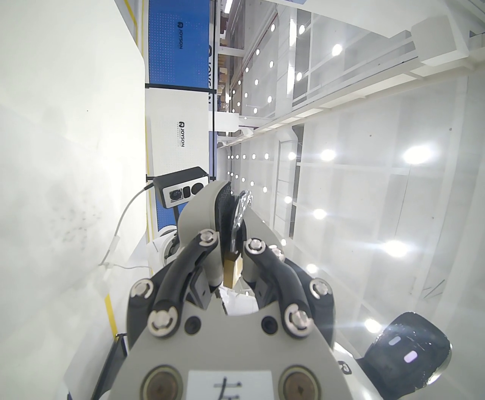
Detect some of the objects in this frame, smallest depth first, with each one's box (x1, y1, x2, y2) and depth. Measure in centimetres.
black and silver camera: [153, 167, 209, 208]; 22.1 cm
blue partition panel: [148, 0, 210, 88]; 255.1 cm
white partition panel: [146, 88, 209, 175]; 285.6 cm

